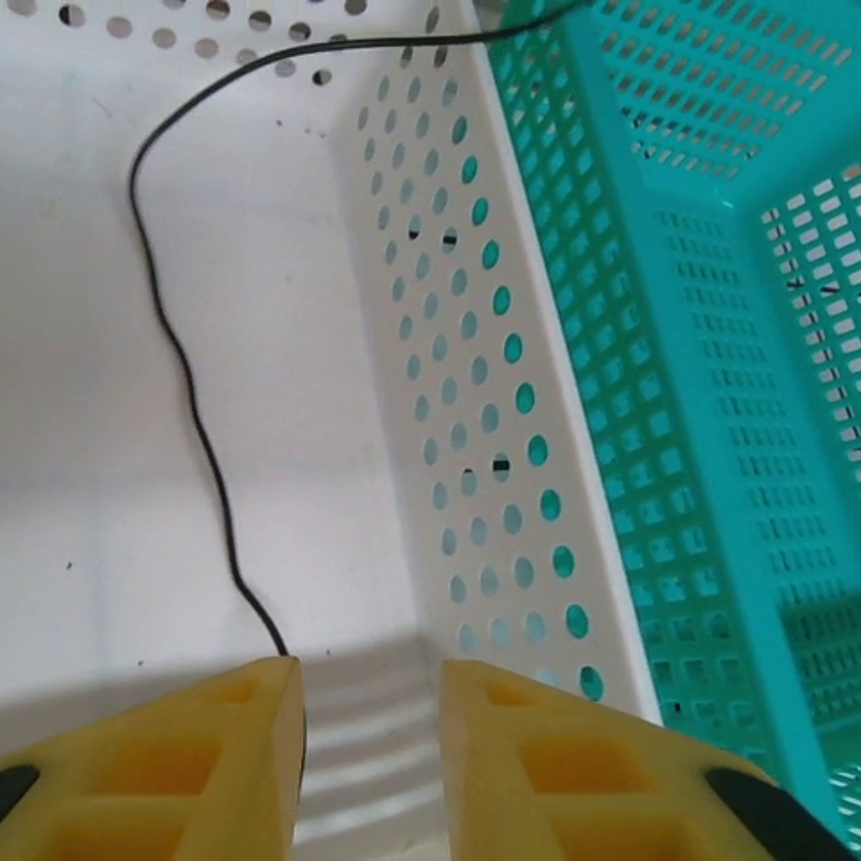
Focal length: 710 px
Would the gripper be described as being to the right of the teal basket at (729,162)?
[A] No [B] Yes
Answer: A
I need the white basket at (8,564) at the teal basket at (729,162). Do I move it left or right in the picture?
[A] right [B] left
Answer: A
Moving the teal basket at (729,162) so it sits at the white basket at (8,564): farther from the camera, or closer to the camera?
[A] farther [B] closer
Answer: B
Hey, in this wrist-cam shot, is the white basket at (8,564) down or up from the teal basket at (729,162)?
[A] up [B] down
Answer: B
